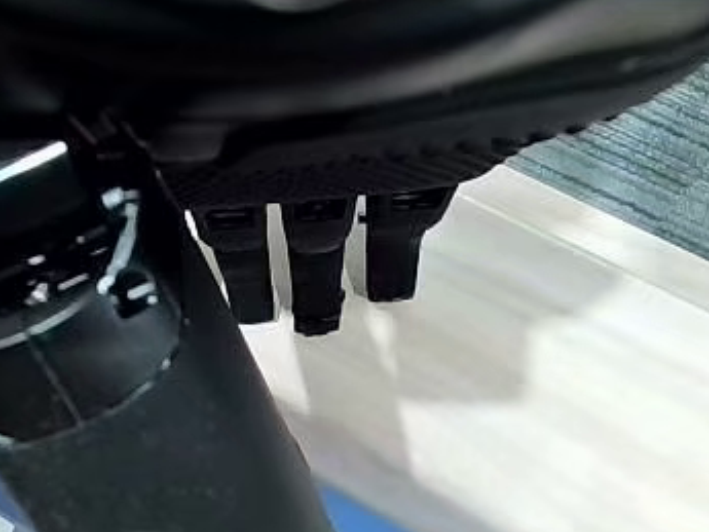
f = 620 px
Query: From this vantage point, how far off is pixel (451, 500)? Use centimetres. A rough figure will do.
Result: It's 21 cm away.
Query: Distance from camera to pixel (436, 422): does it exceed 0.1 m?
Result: yep
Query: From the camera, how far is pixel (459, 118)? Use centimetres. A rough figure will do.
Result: The depth is 6 cm.
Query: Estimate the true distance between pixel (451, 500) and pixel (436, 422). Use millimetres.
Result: The distance is about 28 mm.
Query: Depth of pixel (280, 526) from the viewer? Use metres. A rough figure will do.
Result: Looks like 0.07 m.
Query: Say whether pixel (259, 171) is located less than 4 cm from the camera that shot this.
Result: nope
